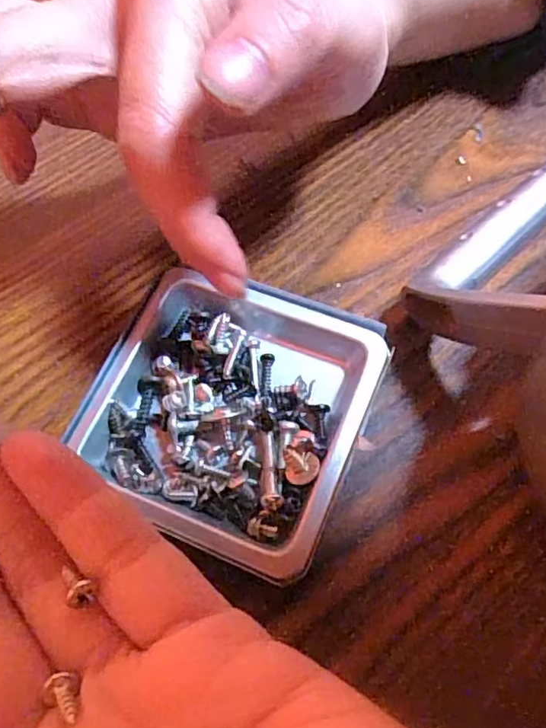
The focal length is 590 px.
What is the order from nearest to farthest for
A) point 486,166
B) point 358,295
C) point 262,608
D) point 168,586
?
point 168,586
point 262,608
point 358,295
point 486,166

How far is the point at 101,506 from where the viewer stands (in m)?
0.111

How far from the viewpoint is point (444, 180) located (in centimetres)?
21.5

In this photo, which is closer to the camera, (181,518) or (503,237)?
(181,518)

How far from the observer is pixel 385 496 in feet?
0.510

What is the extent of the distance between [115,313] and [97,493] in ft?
0.289

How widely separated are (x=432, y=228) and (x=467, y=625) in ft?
0.413

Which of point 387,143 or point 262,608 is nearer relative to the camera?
point 262,608

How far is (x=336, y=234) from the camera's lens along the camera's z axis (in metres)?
0.203

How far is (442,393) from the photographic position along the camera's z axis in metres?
0.172

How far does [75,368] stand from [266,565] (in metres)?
0.083

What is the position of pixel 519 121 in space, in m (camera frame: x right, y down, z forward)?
(0.095, -0.093, 0.230)

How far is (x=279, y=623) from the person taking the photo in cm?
13.9

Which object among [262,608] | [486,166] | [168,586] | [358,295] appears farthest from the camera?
[486,166]

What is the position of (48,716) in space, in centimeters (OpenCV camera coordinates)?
(-3.8, 6.0, 10.0)

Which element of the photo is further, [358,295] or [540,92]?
[540,92]

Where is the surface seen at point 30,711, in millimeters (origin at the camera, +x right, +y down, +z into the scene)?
(-41, 59, 100)

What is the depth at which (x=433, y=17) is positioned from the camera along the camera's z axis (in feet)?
0.642

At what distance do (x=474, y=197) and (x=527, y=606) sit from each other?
0.448 feet

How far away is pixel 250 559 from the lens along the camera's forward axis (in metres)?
0.140

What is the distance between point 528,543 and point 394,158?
143 mm

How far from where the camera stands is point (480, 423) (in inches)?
6.55

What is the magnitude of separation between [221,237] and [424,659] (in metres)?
0.108
